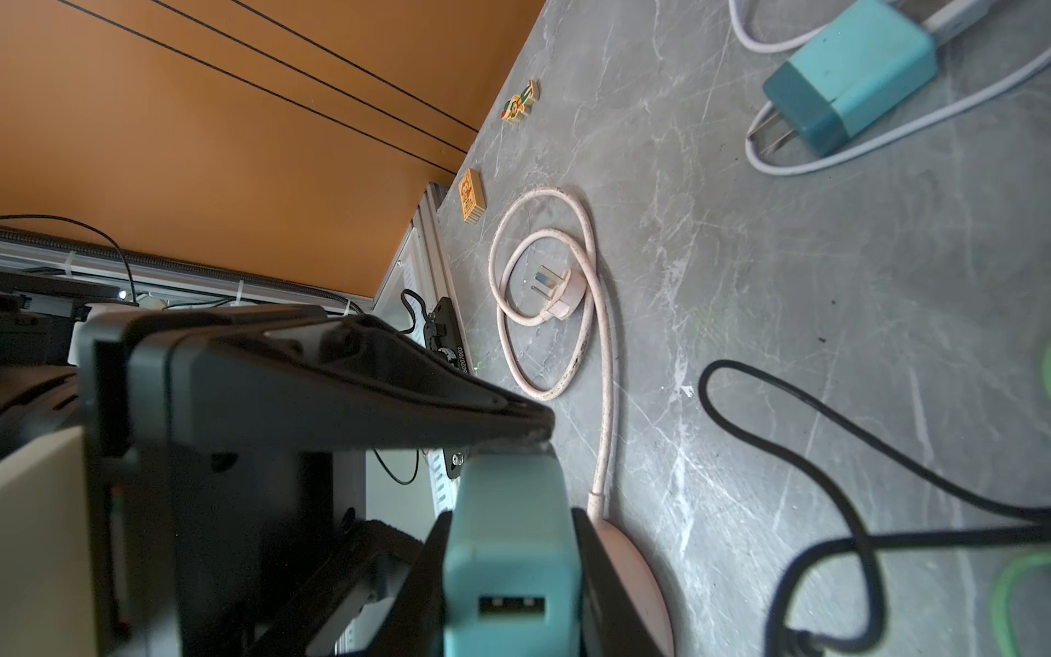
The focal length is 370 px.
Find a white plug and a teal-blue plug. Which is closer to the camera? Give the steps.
White plug: at (564, 290), depth ≈ 26.8 cm
Teal-blue plug: at (866, 62), depth ≈ 14.9 cm
Compare the depths: 14.9 < 26.8
Answer: teal-blue plug
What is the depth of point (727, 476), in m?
0.192
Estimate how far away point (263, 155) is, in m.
0.497
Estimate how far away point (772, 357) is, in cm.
18.4
